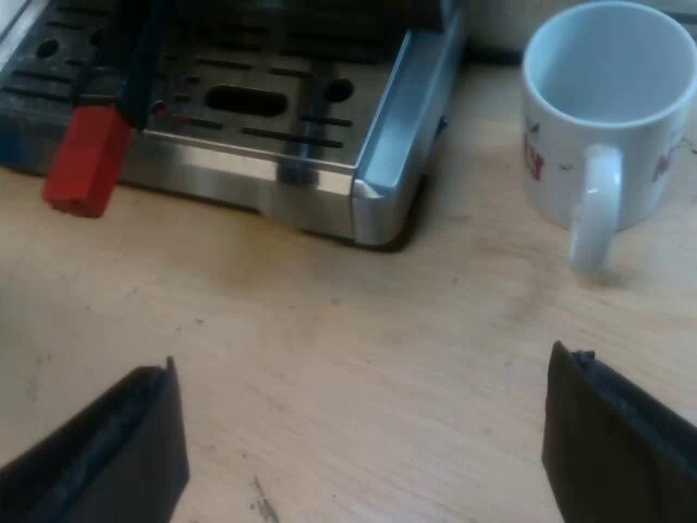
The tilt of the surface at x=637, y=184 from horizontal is 89°.
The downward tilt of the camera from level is 59°.
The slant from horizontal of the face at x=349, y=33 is 5°.
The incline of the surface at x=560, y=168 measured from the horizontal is 90°.
